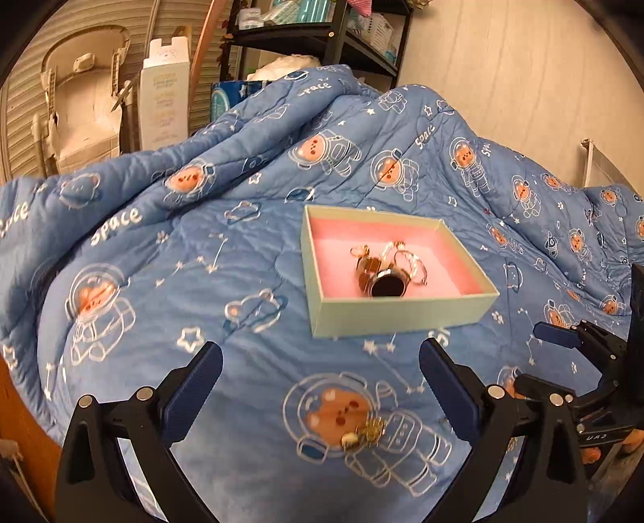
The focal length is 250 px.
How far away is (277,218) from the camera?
33.6 centimetres

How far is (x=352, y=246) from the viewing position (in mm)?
319

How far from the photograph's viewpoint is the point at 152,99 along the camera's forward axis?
13.37 inches

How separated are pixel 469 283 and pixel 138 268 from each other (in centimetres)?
37.9

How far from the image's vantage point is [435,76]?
0.927 m

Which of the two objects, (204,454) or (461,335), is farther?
(461,335)

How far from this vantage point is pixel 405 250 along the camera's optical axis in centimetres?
32.0

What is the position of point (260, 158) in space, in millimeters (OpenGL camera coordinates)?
(-96, 176, -351)

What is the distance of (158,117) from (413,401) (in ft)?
2.156

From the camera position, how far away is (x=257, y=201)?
35.7 cm

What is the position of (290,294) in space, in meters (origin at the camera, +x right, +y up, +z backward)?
(-0.030, -0.023, -0.240)

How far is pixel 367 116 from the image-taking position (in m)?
0.351

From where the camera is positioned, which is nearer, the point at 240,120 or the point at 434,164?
the point at 240,120

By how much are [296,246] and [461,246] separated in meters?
0.211

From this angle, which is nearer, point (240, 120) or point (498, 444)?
point (498, 444)

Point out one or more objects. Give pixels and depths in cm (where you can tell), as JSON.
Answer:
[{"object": "watch", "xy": [387, 285], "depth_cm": 23.5}, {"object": "small gold earring", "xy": [364, 435], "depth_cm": 14.3}, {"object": "pearl bracelet", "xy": [409, 257]}, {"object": "box", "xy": [403, 314], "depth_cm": 20.1}, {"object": "blue quilt", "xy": [226, 249], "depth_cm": 26.0}]

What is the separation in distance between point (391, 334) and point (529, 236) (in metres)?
0.515

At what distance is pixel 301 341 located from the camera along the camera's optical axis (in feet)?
0.653
